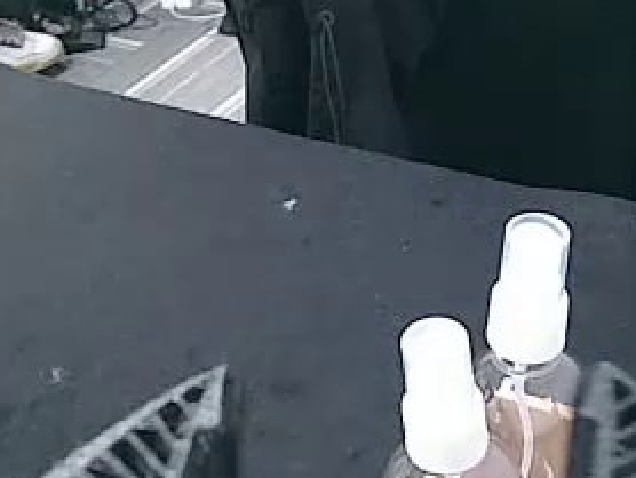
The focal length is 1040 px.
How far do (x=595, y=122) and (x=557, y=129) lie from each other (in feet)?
0.08

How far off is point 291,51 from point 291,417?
1.047 ft

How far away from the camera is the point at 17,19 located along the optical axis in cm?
229.1

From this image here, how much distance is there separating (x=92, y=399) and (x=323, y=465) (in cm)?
10.4

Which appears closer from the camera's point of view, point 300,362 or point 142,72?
point 300,362

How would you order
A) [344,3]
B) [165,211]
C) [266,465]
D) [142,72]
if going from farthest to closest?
[142,72] → [344,3] → [165,211] → [266,465]

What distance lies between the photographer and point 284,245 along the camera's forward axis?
0.48 m

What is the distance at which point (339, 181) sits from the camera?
51.4cm

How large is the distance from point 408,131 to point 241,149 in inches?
7.86

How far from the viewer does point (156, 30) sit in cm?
226.5

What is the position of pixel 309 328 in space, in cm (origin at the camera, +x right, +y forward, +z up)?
(-0.3, 44.4, -3.8)

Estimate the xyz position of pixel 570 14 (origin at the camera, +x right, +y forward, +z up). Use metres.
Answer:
(0.158, 0.647, 0.141)

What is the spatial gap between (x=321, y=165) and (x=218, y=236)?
0.224 feet

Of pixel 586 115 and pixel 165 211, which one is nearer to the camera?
pixel 165 211

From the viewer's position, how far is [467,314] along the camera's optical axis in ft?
1.44

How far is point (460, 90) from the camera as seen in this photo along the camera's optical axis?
693mm

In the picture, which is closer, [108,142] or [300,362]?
[300,362]

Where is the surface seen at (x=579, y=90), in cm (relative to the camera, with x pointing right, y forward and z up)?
(17.3, 68.1, 9.8)

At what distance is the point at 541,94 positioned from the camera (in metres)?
0.69

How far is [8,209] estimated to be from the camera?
0.54m

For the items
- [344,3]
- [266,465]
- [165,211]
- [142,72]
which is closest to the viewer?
[266,465]

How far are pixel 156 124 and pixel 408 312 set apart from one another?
0.674 feet

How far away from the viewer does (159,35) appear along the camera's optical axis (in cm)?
224.6
